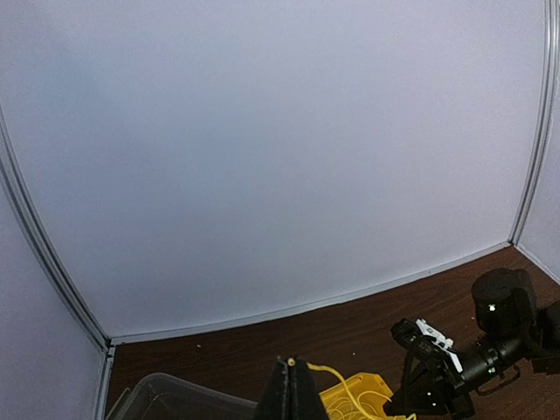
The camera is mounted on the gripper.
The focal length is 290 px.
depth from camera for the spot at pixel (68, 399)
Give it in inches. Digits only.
15
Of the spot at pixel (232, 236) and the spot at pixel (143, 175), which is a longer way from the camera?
spot at pixel (232, 236)
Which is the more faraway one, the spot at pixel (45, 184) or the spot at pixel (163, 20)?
spot at pixel (45, 184)
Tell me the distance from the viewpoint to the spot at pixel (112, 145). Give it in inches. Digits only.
16
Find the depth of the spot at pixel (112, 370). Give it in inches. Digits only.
19
